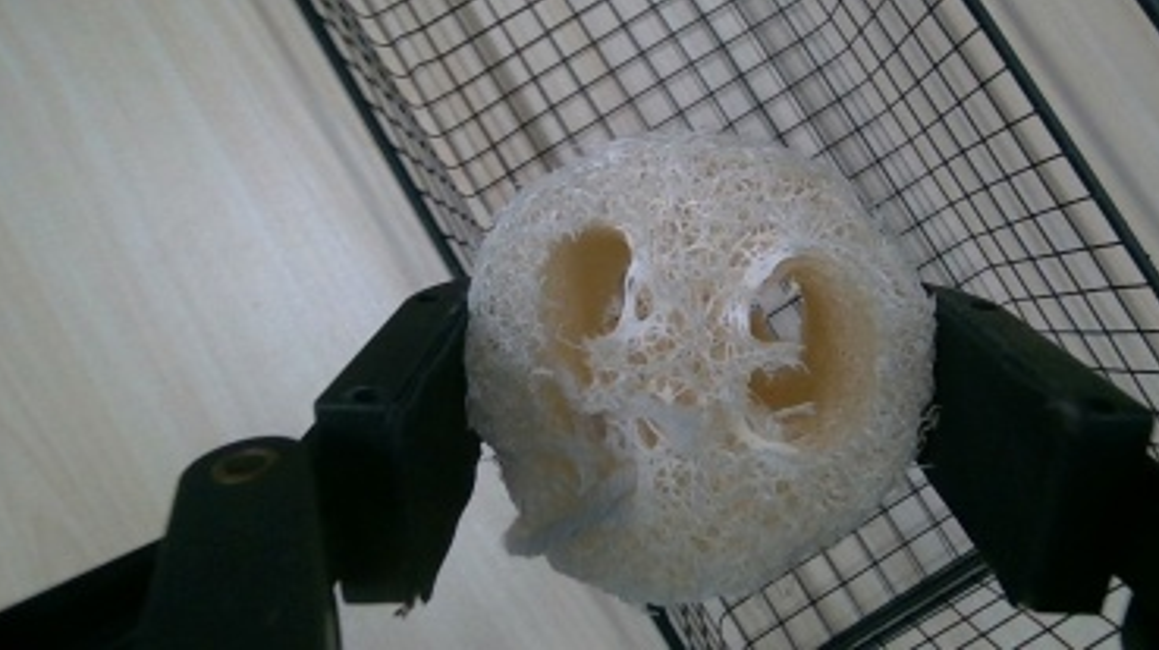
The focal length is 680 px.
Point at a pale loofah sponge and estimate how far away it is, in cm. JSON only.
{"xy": [698, 438], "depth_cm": 7.8}
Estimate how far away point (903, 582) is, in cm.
23.3
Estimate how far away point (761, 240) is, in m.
0.081
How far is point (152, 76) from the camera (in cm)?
25.1
